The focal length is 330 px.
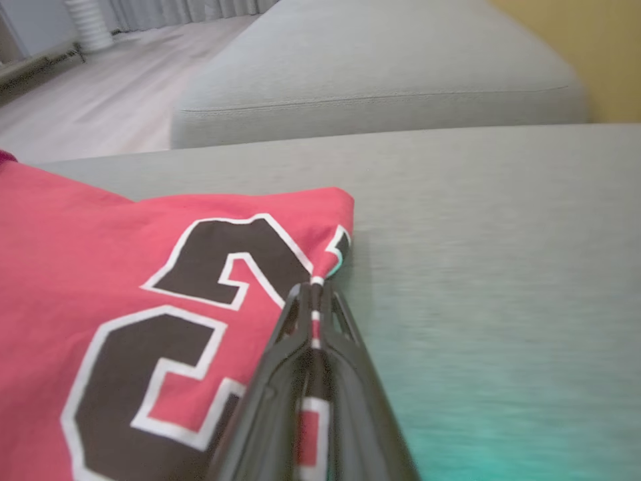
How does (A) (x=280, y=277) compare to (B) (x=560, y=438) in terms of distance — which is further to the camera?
(A) (x=280, y=277)

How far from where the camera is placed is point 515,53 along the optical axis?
417mm

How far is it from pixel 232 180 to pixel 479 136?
6.23 inches

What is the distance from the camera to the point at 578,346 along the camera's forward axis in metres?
0.097

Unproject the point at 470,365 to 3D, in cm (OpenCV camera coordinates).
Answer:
(4.4, 3.7, 9.5)

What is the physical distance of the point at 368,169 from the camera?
0.637ft

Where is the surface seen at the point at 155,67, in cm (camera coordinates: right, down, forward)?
(-98.6, -103.2, 199.6)

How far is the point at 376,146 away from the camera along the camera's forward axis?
0.221 metres

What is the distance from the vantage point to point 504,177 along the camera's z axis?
0.174m

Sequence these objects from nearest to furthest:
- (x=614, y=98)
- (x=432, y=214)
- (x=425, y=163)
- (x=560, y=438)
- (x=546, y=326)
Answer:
(x=560, y=438), (x=546, y=326), (x=432, y=214), (x=425, y=163), (x=614, y=98)

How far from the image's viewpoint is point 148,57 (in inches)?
86.62

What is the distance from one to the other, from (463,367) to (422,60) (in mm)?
418

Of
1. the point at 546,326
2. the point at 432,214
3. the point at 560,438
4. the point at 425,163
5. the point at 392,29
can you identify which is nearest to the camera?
the point at 560,438

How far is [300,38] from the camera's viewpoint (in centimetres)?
51.0

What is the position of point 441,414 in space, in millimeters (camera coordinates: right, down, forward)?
(32, 47, 85)

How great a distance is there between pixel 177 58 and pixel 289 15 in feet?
5.908

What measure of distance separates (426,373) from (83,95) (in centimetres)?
226.0

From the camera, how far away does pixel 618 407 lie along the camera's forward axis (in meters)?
0.083

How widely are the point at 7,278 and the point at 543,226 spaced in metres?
0.208

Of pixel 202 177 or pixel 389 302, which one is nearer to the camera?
pixel 389 302

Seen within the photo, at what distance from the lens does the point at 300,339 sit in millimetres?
77

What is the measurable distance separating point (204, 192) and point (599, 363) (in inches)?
7.36

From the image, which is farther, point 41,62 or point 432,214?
point 41,62
